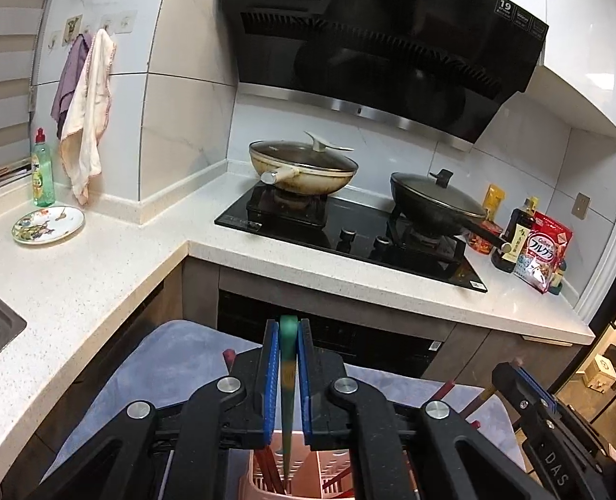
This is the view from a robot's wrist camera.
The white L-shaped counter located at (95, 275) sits 44 centimeters from the camera.
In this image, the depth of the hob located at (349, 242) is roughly 77 centimeters.
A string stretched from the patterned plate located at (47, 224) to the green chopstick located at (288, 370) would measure 74 centimeters.
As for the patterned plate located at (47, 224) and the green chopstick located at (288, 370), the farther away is the patterned plate.
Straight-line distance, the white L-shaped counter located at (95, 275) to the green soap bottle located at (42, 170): 45 centimeters.
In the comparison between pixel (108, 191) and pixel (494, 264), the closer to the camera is pixel (108, 191).
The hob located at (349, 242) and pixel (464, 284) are 34 centimeters apart.
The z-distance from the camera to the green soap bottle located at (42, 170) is 55 centimeters.
